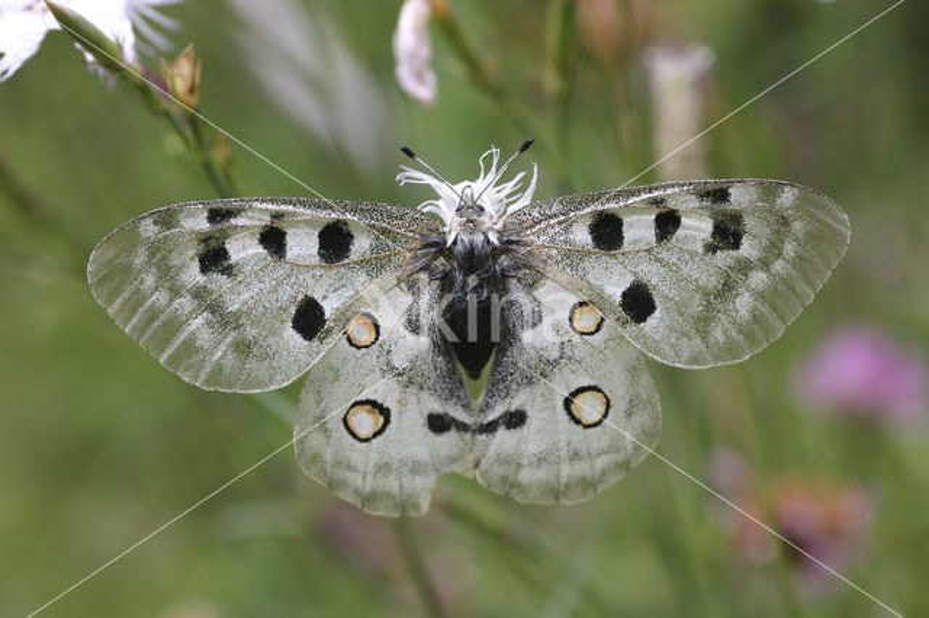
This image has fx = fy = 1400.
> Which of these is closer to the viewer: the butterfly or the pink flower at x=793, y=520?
the butterfly
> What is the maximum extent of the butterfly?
67 mm
